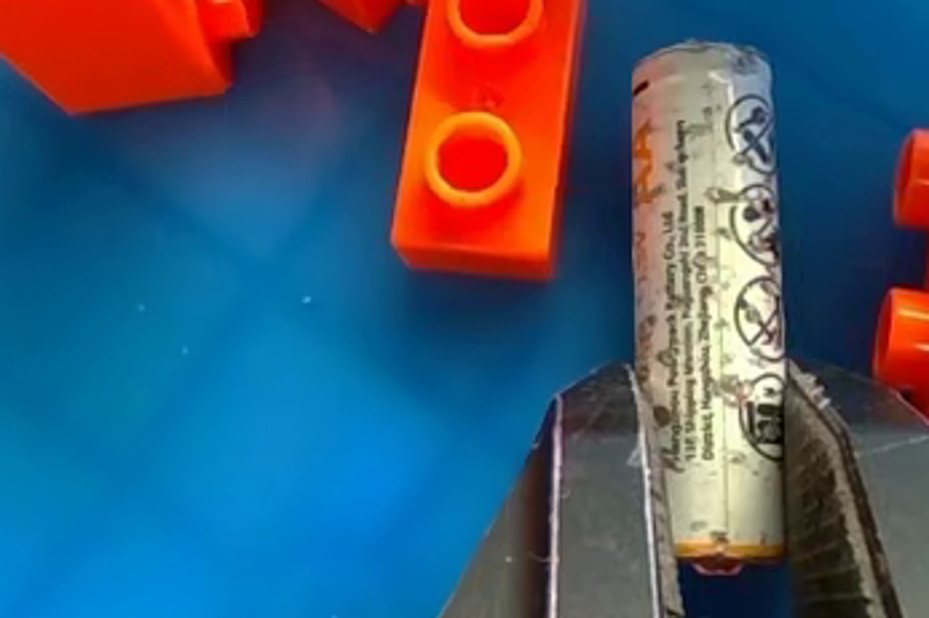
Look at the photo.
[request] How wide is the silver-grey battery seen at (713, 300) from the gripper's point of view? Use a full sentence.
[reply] The true width of the silver-grey battery seen at (713, 300) is 0.013 m.
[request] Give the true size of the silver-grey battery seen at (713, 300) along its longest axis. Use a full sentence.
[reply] The span of the silver-grey battery seen at (713, 300) along its longest direction is 0.049 m.
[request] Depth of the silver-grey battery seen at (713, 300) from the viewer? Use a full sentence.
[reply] Seen from the camera, the silver-grey battery seen at (713, 300) lies at a depth of 0.096 m.
